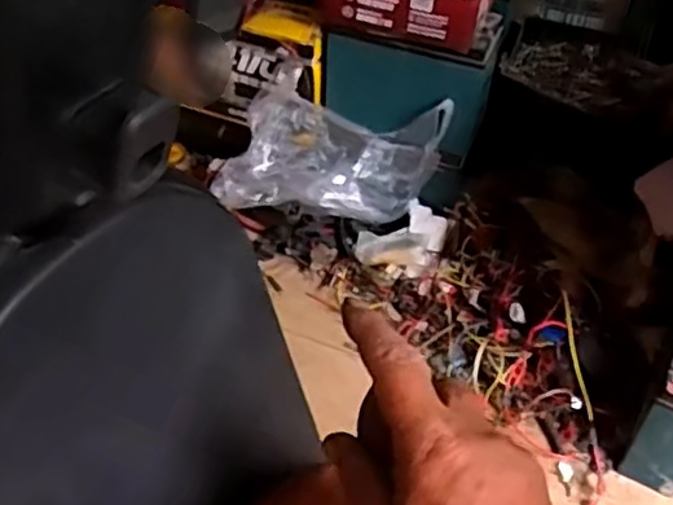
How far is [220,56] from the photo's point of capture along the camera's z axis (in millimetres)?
1194

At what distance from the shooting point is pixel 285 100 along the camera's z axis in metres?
1.169

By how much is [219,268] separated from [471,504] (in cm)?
19.8

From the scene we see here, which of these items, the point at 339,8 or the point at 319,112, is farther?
the point at 319,112

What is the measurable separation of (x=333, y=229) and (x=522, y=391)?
1.227ft

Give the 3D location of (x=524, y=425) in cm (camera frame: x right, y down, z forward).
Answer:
(24.5, 22.5, 100.6)

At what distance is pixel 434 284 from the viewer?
3.787 ft

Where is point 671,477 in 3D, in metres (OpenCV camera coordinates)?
(0.399, 0.268, 0.915)

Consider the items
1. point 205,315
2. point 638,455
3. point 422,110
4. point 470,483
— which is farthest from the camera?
point 422,110

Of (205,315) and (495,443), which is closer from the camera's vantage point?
(495,443)

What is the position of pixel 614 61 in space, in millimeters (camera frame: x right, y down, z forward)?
(453, -311, 1254)

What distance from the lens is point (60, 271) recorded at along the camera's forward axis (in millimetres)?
341

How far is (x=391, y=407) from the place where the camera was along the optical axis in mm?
330

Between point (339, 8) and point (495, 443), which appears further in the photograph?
point (339, 8)

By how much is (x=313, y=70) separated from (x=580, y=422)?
620 mm

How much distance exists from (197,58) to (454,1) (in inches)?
15.96

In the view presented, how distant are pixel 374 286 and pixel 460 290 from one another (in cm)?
12.7

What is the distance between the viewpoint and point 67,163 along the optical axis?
28.9 centimetres

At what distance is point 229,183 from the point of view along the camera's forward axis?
121.8 cm

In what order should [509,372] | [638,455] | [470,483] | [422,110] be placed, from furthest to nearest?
1. [422,110]
2. [509,372]
3. [638,455]
4. [470,483]

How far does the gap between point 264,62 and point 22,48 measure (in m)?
0.959

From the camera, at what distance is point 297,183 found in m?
1.172

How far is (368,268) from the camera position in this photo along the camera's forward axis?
118.1cm
